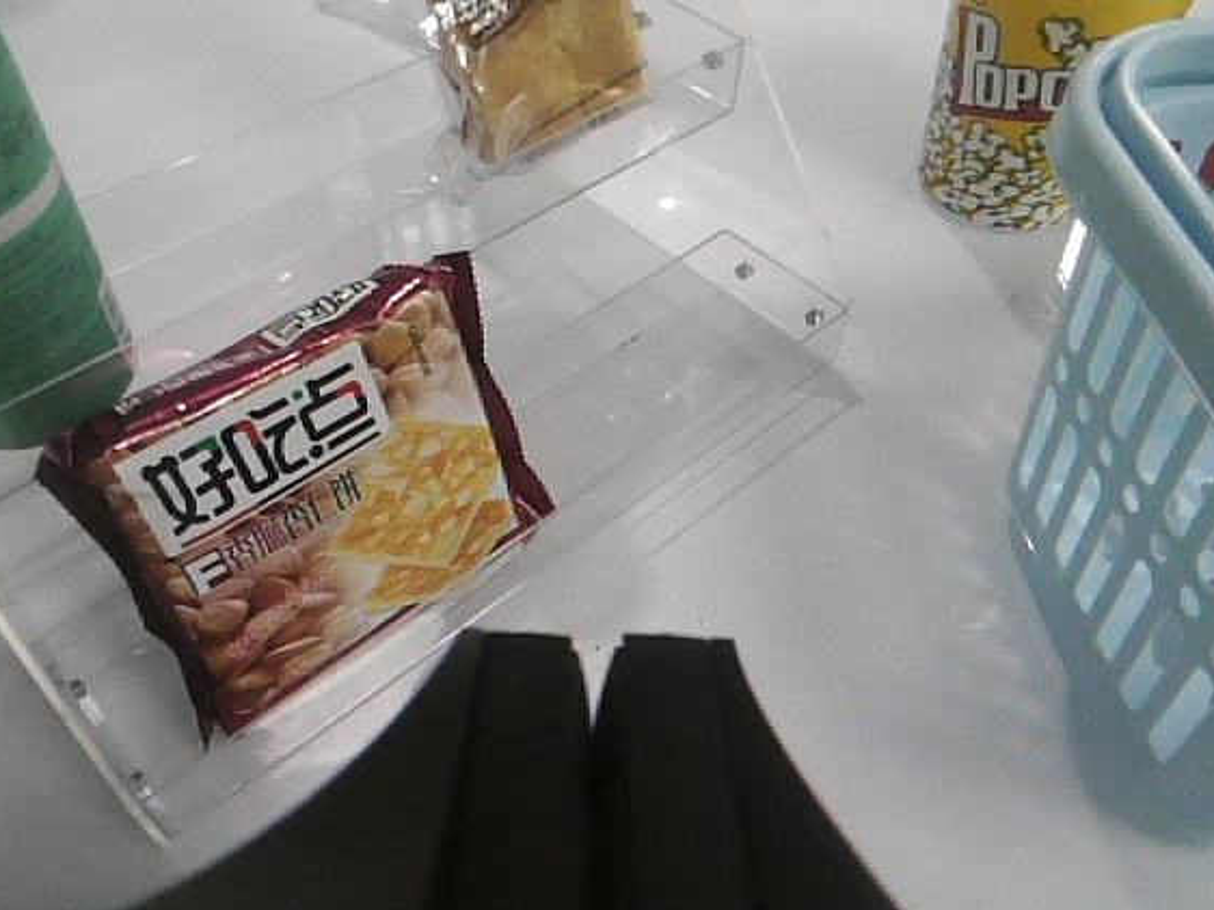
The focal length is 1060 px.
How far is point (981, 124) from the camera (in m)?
0.52
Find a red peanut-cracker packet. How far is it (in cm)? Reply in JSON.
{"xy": [320, 480], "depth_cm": 33.6}
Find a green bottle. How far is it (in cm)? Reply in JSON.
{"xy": [14, 323], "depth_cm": 29.7}
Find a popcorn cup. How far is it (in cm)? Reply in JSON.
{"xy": [1012, 52], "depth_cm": 48.9}
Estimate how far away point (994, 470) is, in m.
0.46
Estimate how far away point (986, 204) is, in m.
0.55
